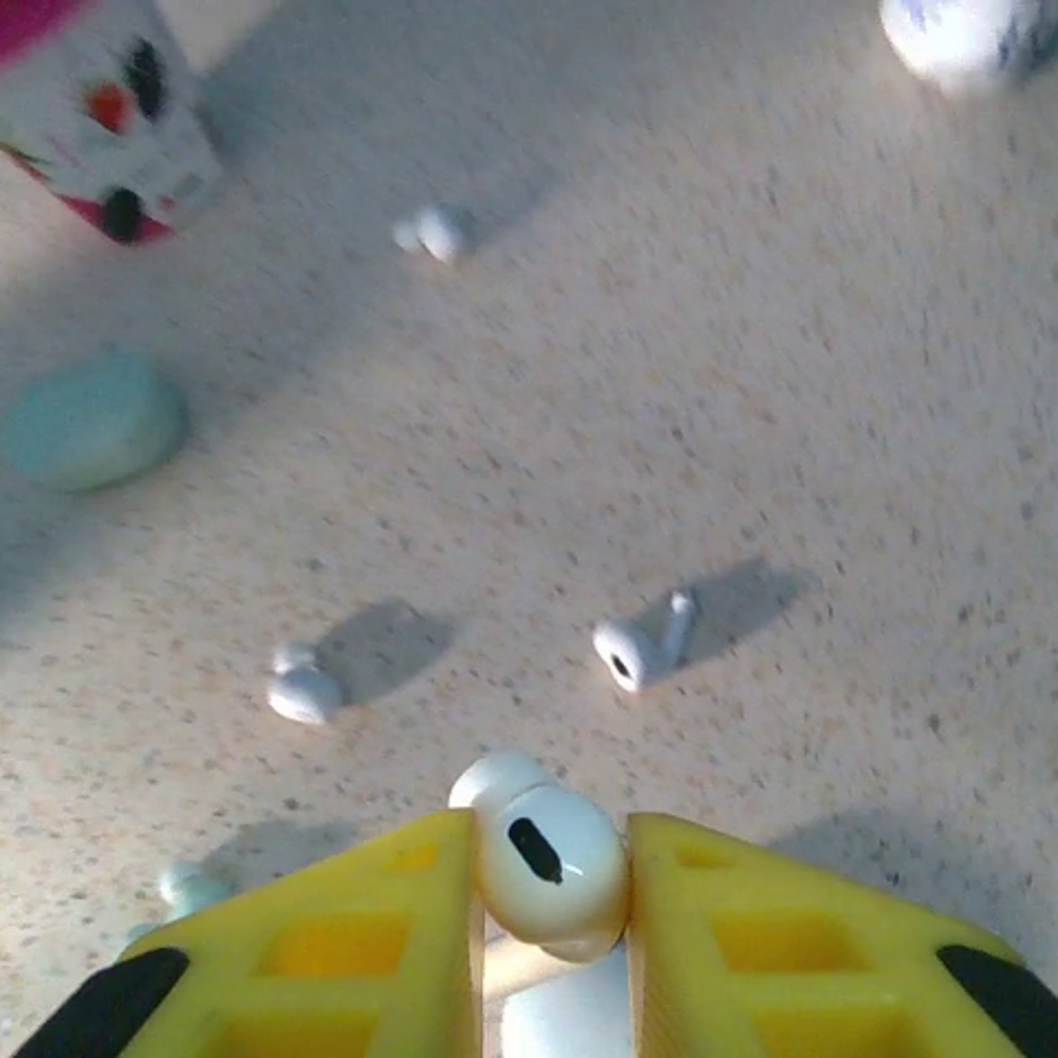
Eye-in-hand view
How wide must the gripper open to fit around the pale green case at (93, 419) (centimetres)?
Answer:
~4 cm
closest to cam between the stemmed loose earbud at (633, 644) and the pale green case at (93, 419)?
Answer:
the stemmed loose earbud
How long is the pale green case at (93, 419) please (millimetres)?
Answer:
~62 mm
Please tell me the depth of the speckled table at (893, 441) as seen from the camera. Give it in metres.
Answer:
~0.26 m
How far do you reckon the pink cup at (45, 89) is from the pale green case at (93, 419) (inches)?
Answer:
~4 in
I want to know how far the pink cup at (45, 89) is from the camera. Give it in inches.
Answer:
~11 in
